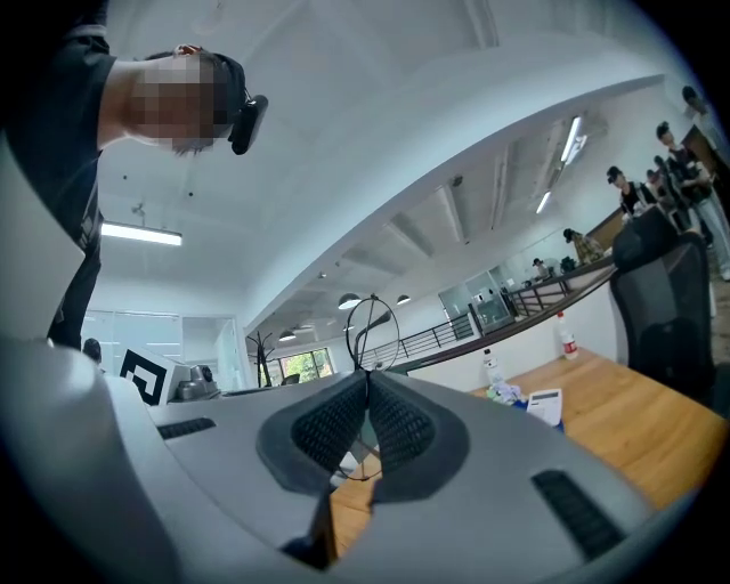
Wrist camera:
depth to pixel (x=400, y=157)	1203 millimeters
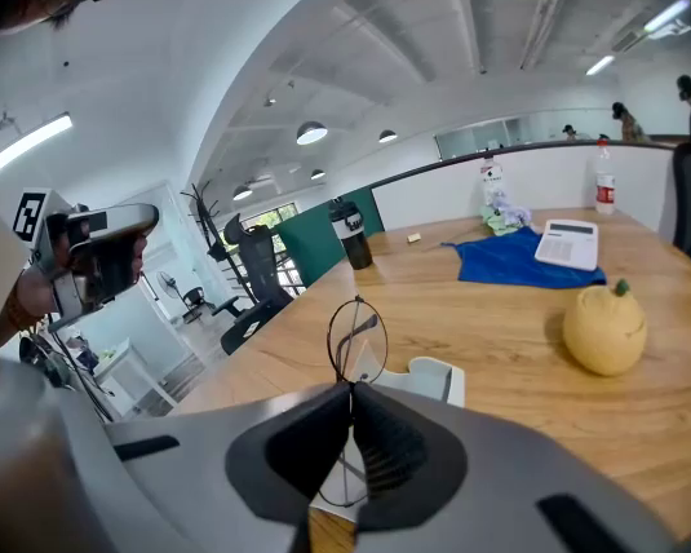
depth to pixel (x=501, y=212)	407 millimeters
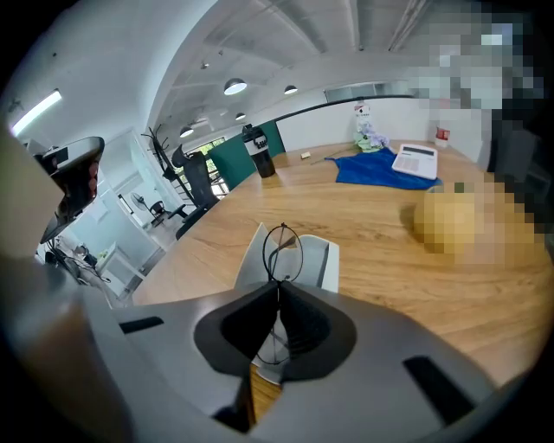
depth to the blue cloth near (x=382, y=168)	272 millimeters
